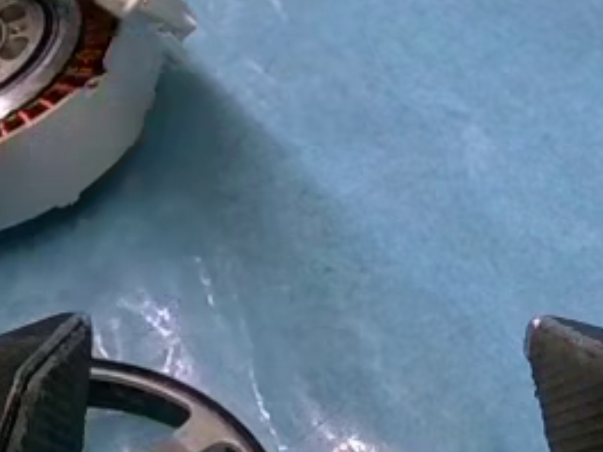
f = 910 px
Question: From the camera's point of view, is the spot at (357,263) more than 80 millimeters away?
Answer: yes

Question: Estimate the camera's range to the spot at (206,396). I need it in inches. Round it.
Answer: 6 inches

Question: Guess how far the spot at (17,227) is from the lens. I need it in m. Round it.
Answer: 0.22 meters

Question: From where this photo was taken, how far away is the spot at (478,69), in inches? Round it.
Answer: 9 inches

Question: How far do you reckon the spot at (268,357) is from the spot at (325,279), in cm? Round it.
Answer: 2 centimeters

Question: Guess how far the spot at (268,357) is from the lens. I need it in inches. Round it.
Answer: 7 inches

